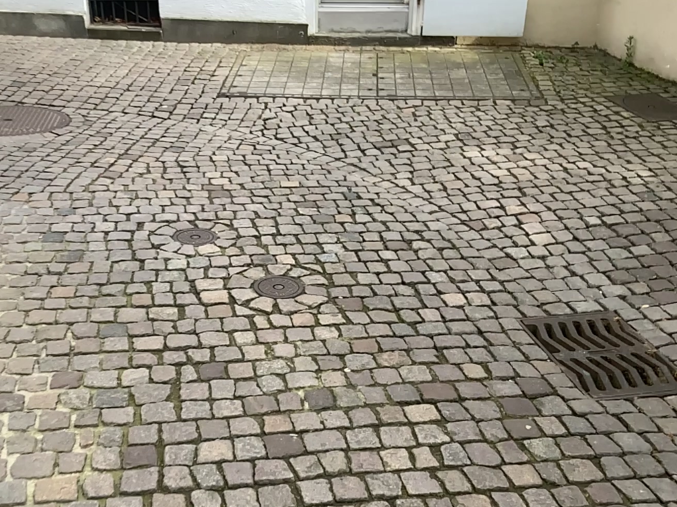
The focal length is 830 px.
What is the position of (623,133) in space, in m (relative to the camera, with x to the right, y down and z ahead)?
(1.69, -0.71, 5.11)

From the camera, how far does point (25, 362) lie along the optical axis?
102 inches

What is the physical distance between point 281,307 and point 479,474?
108 centimetres

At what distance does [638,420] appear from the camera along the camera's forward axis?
2.52 meters

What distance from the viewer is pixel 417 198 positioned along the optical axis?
412 centimetres

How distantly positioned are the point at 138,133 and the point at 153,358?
2.59 metres

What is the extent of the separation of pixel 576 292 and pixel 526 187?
1.11 meters

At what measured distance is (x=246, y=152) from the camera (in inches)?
184

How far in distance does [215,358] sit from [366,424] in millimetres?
586

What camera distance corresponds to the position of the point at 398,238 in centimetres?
368

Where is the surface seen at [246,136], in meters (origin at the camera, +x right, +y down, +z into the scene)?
(-0.55, -0.69, 4.95)

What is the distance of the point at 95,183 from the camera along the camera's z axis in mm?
4117

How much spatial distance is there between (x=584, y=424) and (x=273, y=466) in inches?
37.3

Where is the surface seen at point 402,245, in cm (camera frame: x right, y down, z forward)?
(27, -3, 361)

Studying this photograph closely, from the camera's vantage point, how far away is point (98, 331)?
110 inches

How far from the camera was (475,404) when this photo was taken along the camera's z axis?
2.53 m

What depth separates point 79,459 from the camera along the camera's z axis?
7.07 feet

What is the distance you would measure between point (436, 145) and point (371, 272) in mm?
1753
